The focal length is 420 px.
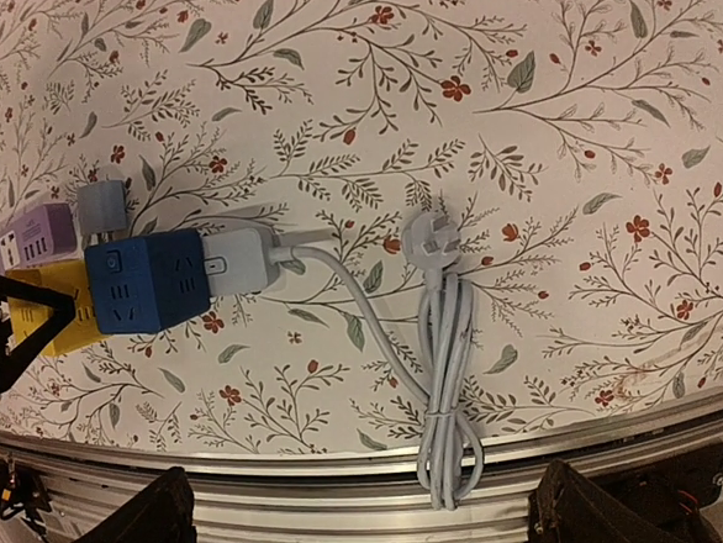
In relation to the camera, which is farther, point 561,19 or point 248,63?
point 248,63

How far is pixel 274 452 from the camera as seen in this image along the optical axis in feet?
1.083

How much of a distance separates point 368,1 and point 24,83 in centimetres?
37.5

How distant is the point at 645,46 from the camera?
0.231 metres

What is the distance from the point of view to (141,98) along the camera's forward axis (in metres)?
0.301

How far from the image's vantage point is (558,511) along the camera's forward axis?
80 millimetres

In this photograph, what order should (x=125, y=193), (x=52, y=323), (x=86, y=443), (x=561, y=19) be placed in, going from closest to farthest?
1. (x=52, y=323)
2. (x=561, y=19)
3. (x=125, y=193)
4. (x=86, y=443)

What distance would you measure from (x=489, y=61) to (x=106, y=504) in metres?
0.592

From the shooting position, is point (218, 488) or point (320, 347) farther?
point (218, 488)

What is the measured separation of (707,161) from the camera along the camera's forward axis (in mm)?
236

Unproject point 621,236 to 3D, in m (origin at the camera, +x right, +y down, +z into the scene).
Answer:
(0.183, -0.025, 0.258)

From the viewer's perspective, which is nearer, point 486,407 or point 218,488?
point 486,407

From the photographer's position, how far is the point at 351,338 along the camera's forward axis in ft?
0.990

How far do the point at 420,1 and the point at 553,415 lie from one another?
0.320m

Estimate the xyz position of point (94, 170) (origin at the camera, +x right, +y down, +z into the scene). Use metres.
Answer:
(-0.240, -0.091, 0.319)

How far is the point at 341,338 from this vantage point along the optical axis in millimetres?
303

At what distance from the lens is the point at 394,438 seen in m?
0.309

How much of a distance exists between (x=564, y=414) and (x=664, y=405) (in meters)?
0.092

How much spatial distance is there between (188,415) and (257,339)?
10.8 centimetres

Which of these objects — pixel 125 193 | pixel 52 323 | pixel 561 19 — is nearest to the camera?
pixel 52 323

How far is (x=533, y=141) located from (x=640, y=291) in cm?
13.5

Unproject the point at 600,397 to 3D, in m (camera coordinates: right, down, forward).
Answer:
(0.183, 0.096, 0.277)

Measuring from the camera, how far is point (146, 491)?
0.077m
